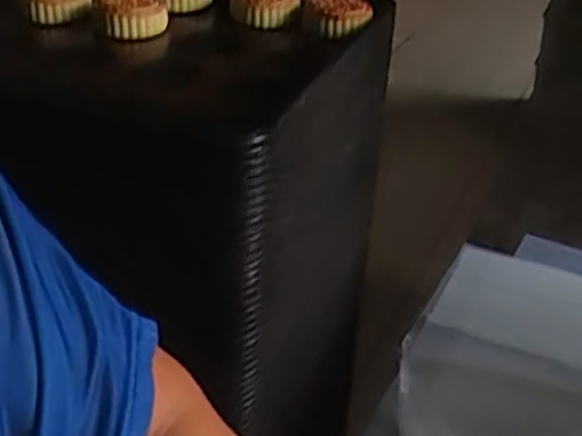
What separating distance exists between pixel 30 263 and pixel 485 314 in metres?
0.74

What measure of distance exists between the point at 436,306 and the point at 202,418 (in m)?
0.62

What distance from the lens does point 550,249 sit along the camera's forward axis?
3.515 ft

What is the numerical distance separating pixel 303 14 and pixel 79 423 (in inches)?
26.00

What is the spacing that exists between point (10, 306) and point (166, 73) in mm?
543

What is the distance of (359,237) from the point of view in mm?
1138

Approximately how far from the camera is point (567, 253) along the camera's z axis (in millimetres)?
1068

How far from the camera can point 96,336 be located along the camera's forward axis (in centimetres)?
33.1

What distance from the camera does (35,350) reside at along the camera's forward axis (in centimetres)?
30.6

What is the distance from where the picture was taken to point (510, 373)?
34.23 inches

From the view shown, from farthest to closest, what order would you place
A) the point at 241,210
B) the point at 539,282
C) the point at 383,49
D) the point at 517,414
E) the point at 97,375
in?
the point at 539,282 → the point at 383,49 → the point at 517,414 → the point at 241,210 → the point at 97,375

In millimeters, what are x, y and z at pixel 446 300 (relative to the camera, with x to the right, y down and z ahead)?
(182, 97, 976)

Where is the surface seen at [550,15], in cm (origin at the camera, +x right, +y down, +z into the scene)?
(86.0, -66.9, 269.2)

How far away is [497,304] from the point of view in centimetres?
97.9

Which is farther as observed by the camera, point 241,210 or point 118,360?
point 241,210

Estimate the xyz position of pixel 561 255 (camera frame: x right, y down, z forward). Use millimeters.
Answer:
(350, 49, 1062)

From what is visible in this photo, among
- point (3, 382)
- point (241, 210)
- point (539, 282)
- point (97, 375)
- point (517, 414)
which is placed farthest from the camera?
point (539, 282)

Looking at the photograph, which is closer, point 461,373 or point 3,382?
point 3,382

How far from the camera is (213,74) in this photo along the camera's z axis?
2.655 ft

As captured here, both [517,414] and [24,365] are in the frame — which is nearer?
[24,365]

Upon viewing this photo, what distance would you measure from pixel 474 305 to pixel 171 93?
1.466ft

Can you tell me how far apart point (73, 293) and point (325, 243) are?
2.608 ft

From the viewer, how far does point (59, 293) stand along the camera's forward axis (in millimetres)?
319
